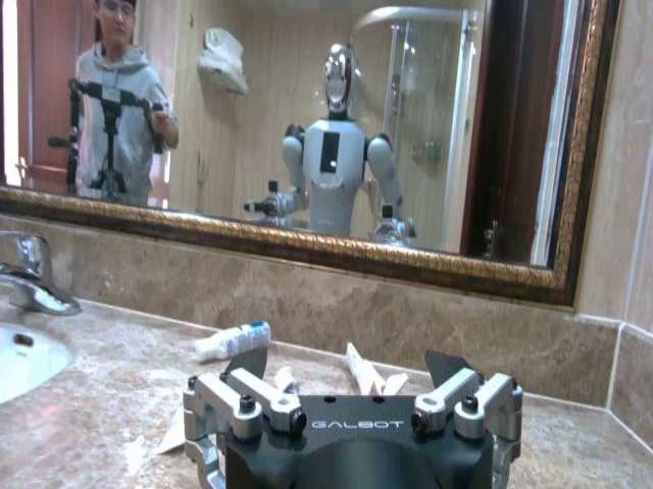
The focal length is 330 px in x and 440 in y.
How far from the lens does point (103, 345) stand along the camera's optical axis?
23.10 inches

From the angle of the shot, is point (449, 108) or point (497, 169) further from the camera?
point (449, 108)

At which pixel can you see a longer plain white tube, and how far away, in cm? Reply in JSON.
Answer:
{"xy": [362, 370], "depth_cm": 52.9}

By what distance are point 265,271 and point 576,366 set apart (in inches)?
23.59

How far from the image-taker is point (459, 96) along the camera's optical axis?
7.141 ft

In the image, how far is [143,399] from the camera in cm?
46.3

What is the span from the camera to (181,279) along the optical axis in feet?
2.355

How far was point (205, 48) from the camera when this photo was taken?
248.8cm

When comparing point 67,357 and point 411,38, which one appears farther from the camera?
point 411,38

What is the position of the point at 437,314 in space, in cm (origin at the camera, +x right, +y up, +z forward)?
(20.5, -8.6, 63.3)

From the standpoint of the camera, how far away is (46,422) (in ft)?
1.311

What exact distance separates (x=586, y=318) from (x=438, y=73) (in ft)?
6.790

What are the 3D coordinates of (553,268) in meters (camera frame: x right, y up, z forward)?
(0.398, -0.019, 0.587)

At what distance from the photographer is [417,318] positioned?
0.640 m

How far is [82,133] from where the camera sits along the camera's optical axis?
1580 mm

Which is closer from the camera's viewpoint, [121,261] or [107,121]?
[121,261]

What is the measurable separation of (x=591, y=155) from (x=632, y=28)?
17.7 cm

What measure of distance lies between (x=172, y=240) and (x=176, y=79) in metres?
1.900

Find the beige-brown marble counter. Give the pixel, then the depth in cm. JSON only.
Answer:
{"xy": [111, 392], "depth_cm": 47.0}
